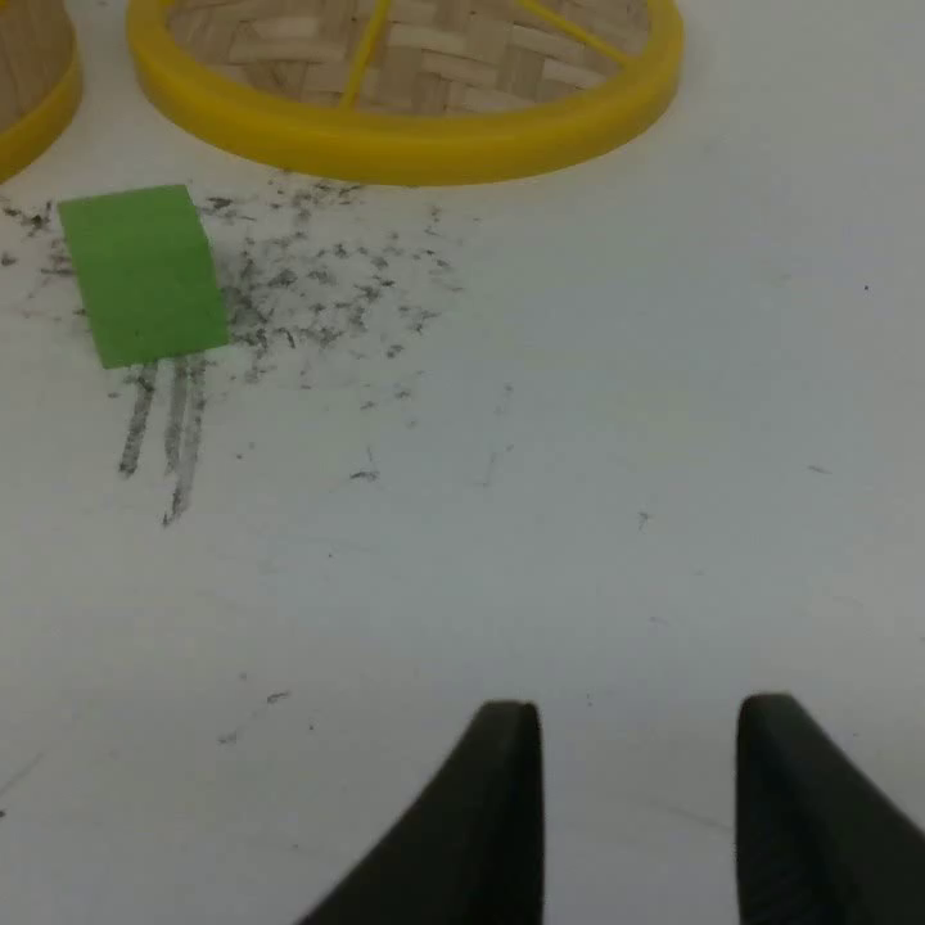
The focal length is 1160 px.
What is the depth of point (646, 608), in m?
0.278
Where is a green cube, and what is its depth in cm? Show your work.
Position in the image: (139, 248)
Endpoints: (125, 192), (165, 356)
Apparent span = sqrt((165 - 125)^2 + (356 - 192)^2) = 169 px
Physical span: about 4.6 cm
Depth = focal length * physical span / apparent span = 1160 * 4.6 / 169 = 31.6 cm
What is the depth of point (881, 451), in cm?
32.4
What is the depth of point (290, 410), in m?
0.320
